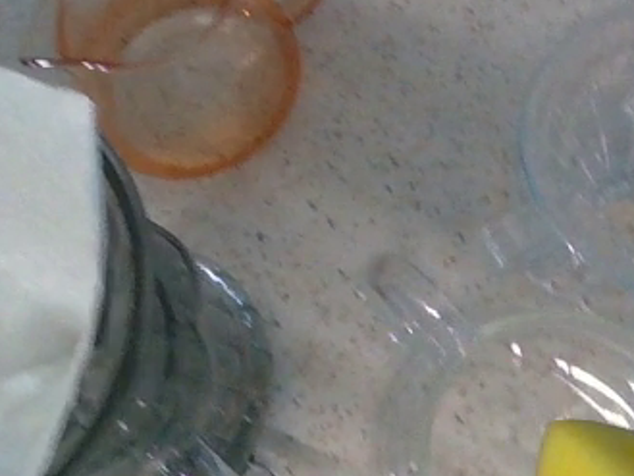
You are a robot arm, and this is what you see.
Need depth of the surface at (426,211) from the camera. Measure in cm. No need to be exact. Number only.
33
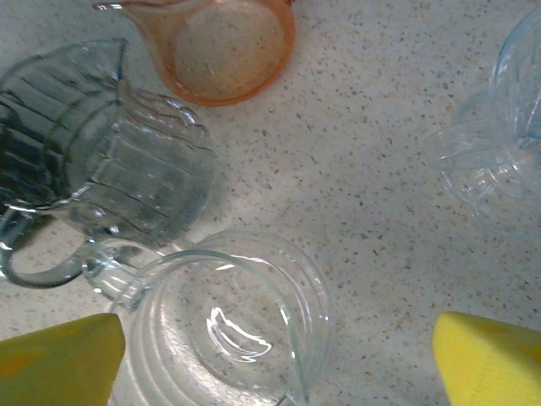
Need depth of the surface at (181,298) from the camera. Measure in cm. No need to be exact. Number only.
22
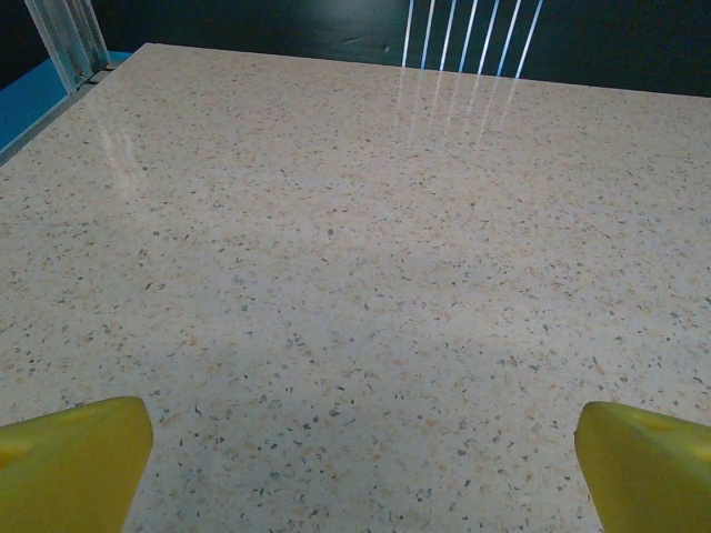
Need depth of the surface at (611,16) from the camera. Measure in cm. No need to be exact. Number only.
37
